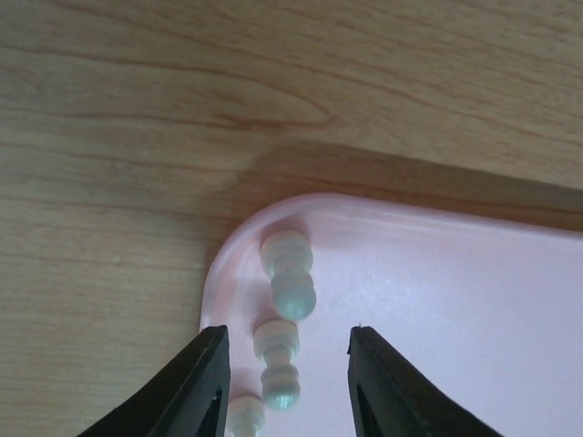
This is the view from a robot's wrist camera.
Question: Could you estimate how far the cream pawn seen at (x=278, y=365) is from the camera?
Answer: 109 mm

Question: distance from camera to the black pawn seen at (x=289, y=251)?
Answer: The camera can't see the black pawn from here.

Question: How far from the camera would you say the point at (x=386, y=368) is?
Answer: 68 mm

